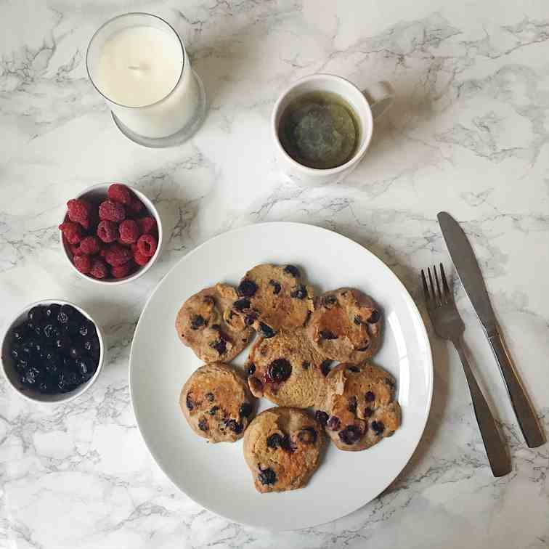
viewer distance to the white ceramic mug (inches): 29
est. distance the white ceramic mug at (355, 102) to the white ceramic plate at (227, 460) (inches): 13
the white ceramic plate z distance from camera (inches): 30
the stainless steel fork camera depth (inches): 31
